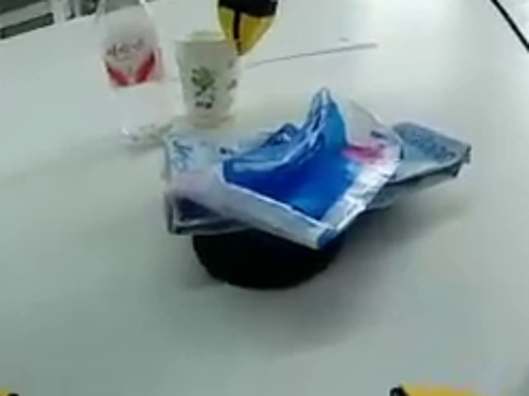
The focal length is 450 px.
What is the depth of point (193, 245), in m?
0.297
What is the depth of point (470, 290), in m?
0.233
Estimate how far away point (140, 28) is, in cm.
37.2
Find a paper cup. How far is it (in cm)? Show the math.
Position in the image: (206, 56)
Edges: (180, 78), (236, 78)
Apparent size = 236 - 180 = 56 px
Actual size ≈ 5.3 cm
Distance from the camera = focal length * actual size / apparent size = 450 * 5.3 / 56 = 42.6 cm
